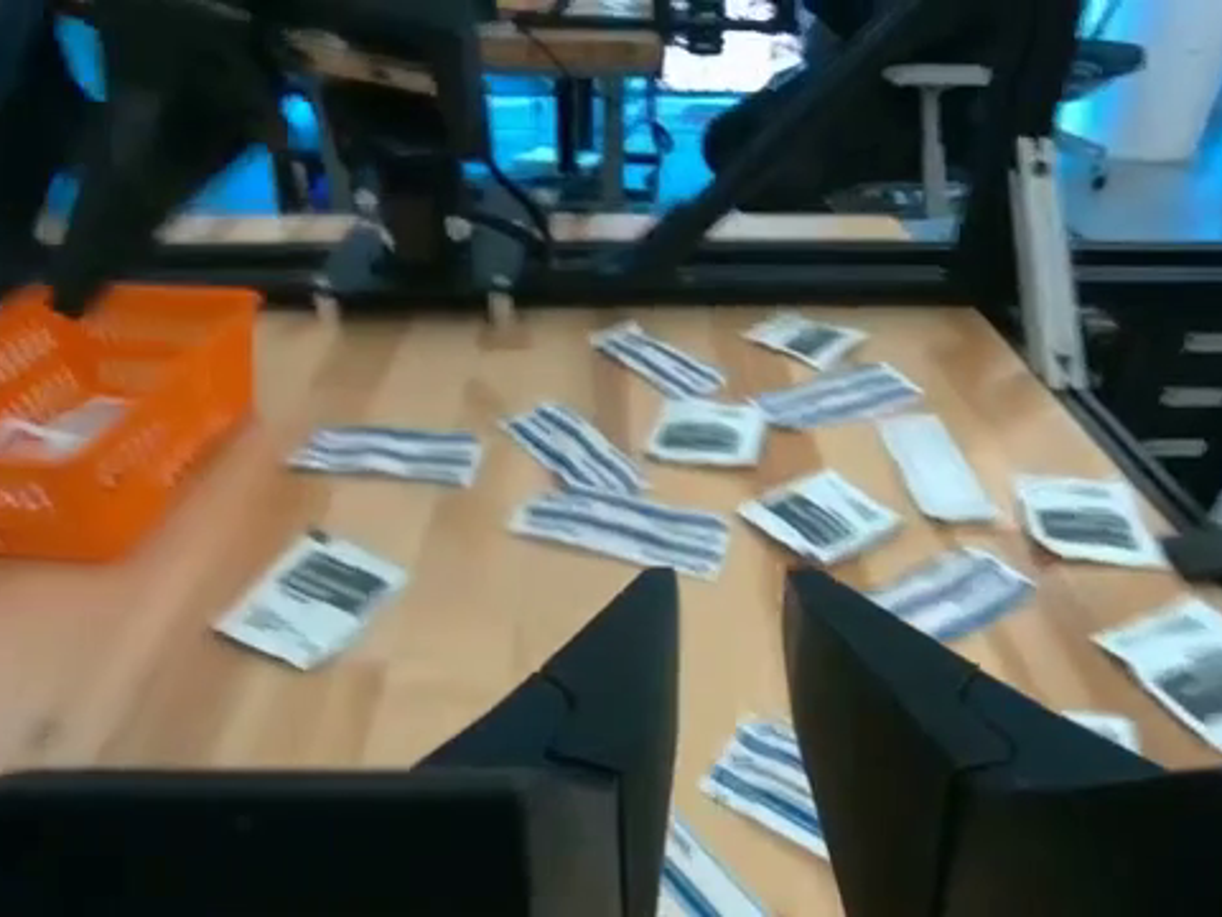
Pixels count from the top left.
Would the centre of the photo get closer to the orange tray at (182, 373) if the orange tray at (182, 373) were nudged slightly leftward?
No.
Turned upside down by a half turn, would the image show the white packet at (301, 615) in its right half?
Yes.
If you faced the camera, which of your ears, left or right, would be nearer to the white packet at (301, 615)?
Right.
